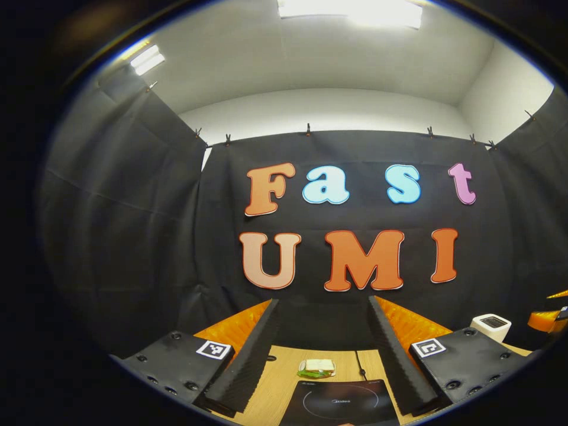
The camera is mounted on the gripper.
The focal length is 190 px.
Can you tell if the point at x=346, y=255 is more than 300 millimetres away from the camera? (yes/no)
yes
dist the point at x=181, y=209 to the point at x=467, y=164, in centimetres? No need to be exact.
around 164 centimetres
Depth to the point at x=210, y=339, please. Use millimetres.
around 83 millimetres
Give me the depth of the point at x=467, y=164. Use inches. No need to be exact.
around 26 inches
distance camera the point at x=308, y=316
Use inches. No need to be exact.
around 29 inches
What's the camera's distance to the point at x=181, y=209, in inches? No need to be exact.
around 35 inches
